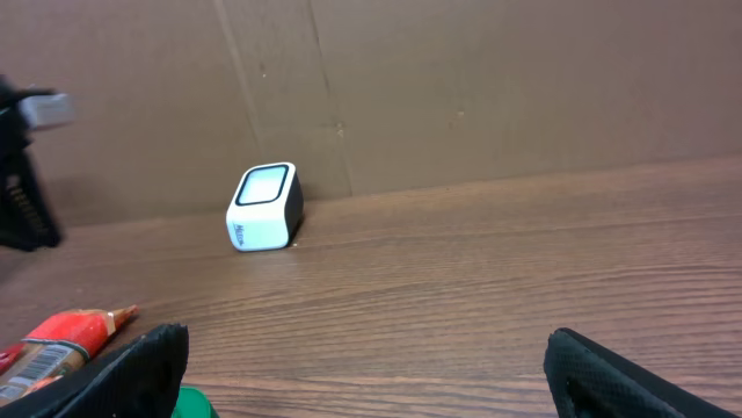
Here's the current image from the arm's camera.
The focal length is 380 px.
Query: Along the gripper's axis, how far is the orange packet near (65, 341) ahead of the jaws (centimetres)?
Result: About 21.6 cm
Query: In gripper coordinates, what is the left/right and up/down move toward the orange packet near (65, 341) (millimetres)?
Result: Left 311 mm and down 212 mm
